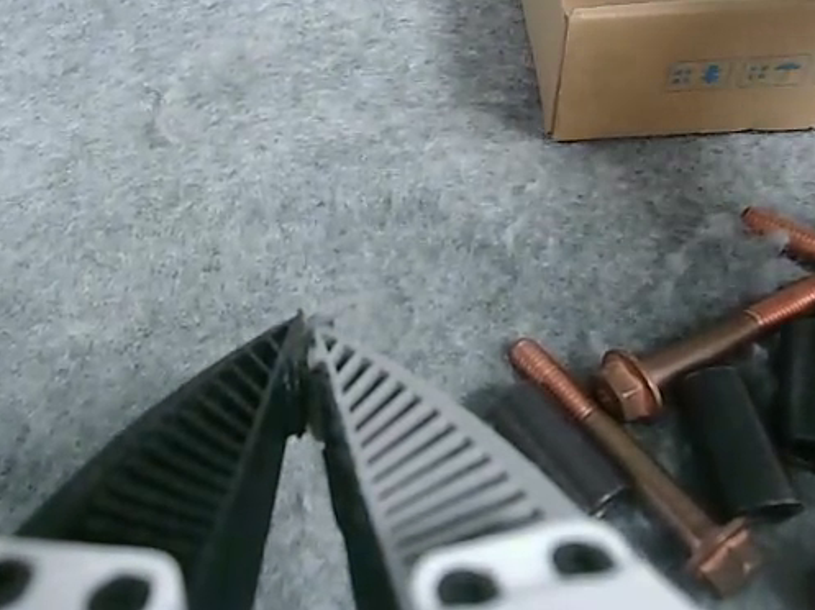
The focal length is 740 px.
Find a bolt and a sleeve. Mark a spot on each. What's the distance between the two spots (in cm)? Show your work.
Bolt: at (625, 458), depth ≈ 18.0 cm
Sleeve: at (735, 441), depth ≈ 17.4 cm
Gap in the image plane ≈ 2.4 cm
Depth gap = 18.0 − 17.4 = 0.6 cm
Total distance = √(gap in the image plane² + depth gap²) = √(2.4² + 0.6²) = 2.5 cm
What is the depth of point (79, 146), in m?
0.289
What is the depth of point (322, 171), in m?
0.262
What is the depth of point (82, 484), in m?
0.090
